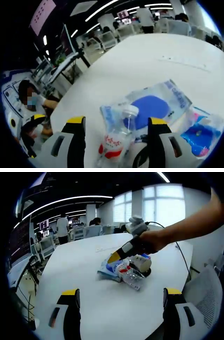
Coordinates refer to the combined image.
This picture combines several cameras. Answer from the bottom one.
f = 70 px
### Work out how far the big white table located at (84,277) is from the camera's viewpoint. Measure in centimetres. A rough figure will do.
around 31 centimetres

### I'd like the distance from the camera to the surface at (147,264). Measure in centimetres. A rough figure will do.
around 31 centimetres

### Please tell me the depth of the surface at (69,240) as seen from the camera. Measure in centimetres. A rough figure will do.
around 271 centimetres

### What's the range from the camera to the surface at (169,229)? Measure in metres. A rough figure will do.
around 0.18 metres

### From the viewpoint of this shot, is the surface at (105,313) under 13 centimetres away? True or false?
false

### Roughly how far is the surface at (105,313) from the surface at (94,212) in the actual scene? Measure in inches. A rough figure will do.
around 242 inches

